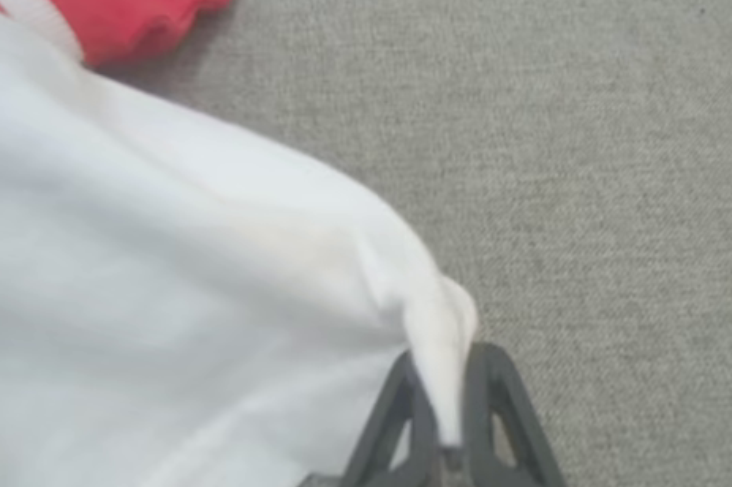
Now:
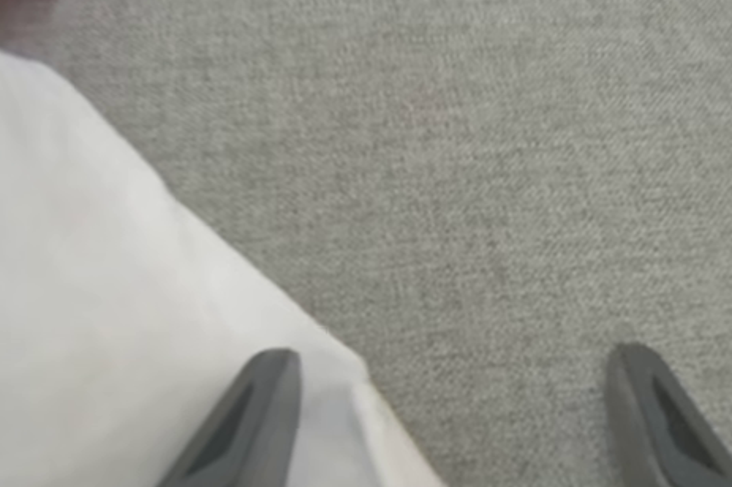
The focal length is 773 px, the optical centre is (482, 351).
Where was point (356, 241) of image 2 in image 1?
[428, 240]
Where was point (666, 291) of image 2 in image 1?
[663, 281]
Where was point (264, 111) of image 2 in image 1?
[358, 147]
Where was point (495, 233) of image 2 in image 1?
[533, 237]
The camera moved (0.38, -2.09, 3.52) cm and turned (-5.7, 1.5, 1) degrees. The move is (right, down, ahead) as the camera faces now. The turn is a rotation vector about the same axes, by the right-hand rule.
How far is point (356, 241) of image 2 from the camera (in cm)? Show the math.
In image 1: (428, 240)
Lens distortion: small
Without the rotation = (428, 240) rotated by (5.7, -1.5, -1) degrees = (404, 161)
Disparity in y = 161 - 241 = -80 px
Pixels from centre = 161 - 351 = -190 px
Depth = (focal length × move down - pixels from centre × move ahead) / disparity = (773 × (-2.09) - (-190) × 3.52) / (-80) = (-1615.57 - (-668.8)) / (-80) = -946.77 / (-80) = 11.8 cm
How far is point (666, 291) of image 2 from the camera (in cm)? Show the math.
In image 1: (663, 281)
Lens distortion: small
Without the rotation = (663, 281) rotated by (5.7, -1.5, -1) degrees = (642, 200)
Disparity in y = 200 - 291 = -91 px
Pixels from centre = 200 - 351 = -151 px
Depth = (focal length × move down - pixels from centre × move ahead) / disparity = (773 × (-2.09) - (-151) × 3.52) / (-91) = (-1615.57 - (-531.52)) / (-91) = -1084.05 / (-91) = 11.9 cm
